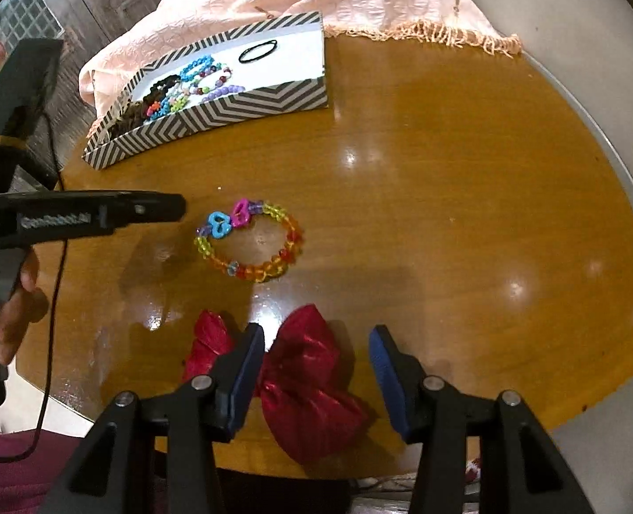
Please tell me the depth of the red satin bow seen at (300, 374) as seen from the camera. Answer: 127 mm.
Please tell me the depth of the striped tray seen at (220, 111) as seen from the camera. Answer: 221 mm.
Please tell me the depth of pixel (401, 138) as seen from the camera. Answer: 197 mm.
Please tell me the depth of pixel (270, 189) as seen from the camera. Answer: 198 mm.
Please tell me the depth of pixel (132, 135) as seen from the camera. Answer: 229 mm.
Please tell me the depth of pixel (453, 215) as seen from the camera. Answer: 164 mm.
